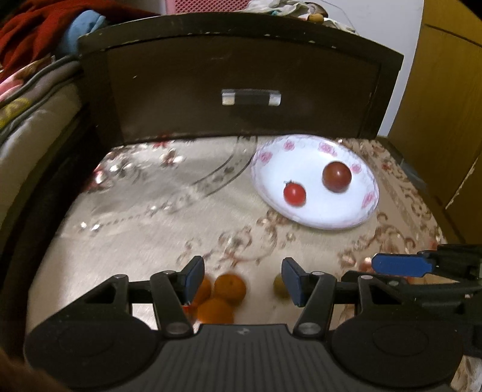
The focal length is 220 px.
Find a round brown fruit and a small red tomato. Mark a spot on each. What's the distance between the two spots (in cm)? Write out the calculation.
Round brown fruit: pixel (337, 175), depth ≈ 28.1 cm
Small red tomato: pixel (295, 194), depth ≈ 26.5 cm
Offset across the image ≈ 7.0 cm
Depth offset = 28.1 − 26.5 = 1.6 cm
Straight-line distance = √(offset across the image² + depth offset²) = √(7.0² + 1.6²) = 7.2 cm
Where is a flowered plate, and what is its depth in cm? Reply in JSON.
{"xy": [297, 158], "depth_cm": 33.8}
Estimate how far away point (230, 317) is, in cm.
18.2
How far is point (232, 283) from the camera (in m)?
0.20
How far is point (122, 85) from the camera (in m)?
0.27
